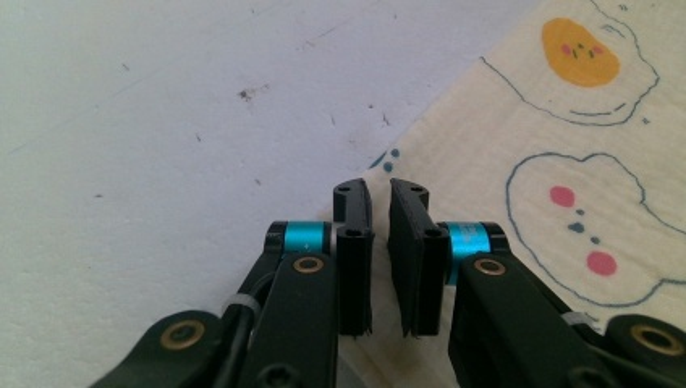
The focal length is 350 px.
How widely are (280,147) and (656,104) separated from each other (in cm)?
14.7

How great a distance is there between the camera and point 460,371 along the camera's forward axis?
68 mm

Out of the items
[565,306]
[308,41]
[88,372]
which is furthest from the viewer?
[308,41]

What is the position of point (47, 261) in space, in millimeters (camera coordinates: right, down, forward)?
(-94, 21, 110)

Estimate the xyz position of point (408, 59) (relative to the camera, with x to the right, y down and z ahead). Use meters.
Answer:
(0.030, -0.062, 0.161)

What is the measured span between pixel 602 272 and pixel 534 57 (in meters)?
0.10

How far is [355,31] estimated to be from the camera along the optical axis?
6.70 inches

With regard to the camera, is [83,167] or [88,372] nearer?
[88,372]

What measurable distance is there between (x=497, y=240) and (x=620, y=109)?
0.10m

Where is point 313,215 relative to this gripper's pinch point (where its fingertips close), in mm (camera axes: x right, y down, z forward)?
(-20, 0, 5)

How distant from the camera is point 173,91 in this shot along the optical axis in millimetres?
148

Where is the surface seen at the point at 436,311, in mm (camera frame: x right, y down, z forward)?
(20, 25, 75)

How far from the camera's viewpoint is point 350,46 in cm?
16.5

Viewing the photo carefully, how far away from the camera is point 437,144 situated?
11.6 centimetres

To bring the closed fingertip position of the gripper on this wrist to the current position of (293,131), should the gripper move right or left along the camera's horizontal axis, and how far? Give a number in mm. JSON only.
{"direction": "left", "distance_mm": 29}

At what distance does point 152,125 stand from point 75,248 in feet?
0.17

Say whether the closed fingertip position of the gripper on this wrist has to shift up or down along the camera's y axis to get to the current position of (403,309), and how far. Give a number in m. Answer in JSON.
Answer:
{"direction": "down", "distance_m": 0.019}

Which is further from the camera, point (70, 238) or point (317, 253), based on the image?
point (70, 238)

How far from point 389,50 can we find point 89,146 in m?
0.13

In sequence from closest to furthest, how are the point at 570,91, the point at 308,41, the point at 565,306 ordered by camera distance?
the point at 565,306 < the point at 570,91 < the point at 308,41

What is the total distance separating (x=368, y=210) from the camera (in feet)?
0.28

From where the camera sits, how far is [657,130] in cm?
12.7

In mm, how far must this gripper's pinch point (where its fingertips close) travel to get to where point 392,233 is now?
22

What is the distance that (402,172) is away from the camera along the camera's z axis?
10.7 centimetres

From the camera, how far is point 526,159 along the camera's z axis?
0.11 meters
